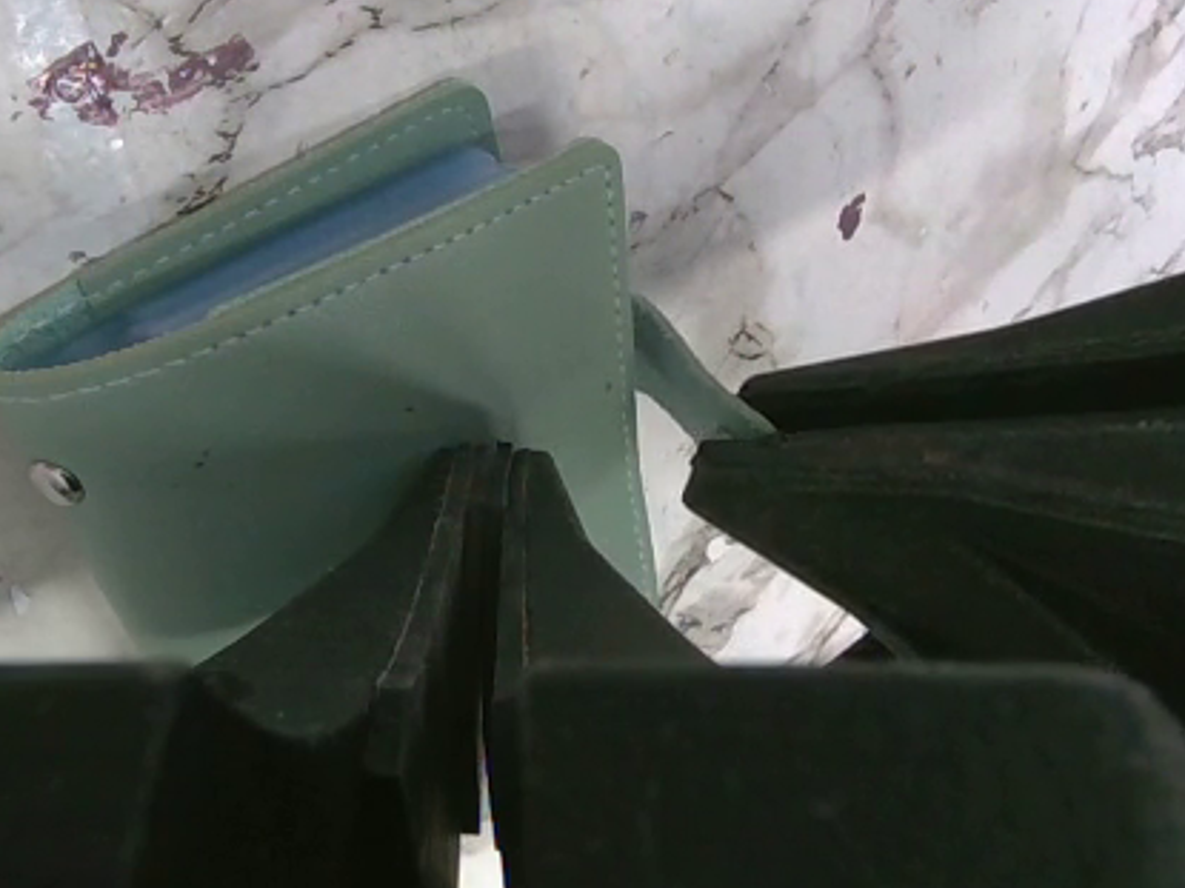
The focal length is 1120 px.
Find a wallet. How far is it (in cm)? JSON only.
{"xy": [238, 384], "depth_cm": 12.6}
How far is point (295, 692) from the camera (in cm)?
7.0
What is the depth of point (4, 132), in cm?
11.9
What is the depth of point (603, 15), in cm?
16.4
